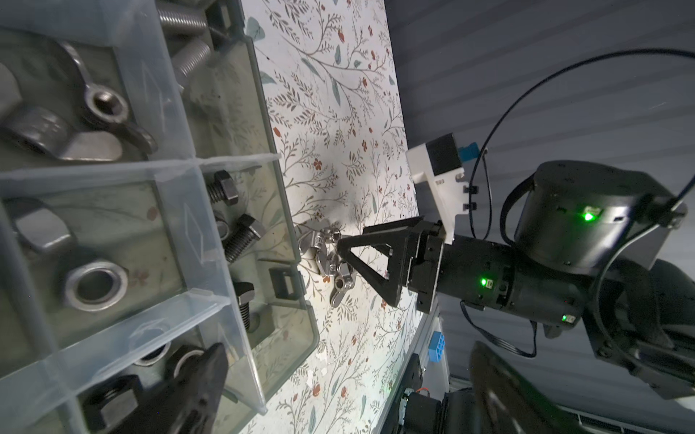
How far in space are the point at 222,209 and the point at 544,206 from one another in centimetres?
24.3

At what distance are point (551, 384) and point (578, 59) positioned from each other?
670 mm

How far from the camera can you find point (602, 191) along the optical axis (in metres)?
0.160

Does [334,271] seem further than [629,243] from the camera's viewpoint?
Yes

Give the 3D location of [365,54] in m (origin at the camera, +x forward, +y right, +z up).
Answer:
(0.417, 0.030, 0.260)

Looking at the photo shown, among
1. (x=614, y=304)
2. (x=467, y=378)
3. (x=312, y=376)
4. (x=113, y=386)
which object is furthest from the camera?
(x=467, y=378)

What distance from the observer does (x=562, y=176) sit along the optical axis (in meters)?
0.180

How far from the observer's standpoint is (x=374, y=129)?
43.2cm

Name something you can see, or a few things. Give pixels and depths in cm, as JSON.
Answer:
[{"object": "round silver nut", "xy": [96, 288], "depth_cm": 12.9}, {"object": "containers", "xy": [210, 210], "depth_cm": 13.0}]

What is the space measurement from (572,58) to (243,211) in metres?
0.583

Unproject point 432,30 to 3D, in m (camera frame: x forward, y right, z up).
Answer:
(0.521, 0.181, 0.374)

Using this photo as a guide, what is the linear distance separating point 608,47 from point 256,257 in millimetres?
615

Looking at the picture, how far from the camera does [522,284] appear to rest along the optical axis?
20.7cm

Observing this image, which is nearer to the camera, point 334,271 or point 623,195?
point 623,195

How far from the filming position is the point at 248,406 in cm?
15.7

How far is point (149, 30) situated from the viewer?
0.389 ft

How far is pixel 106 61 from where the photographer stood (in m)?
0.143

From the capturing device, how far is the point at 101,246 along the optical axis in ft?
0.446
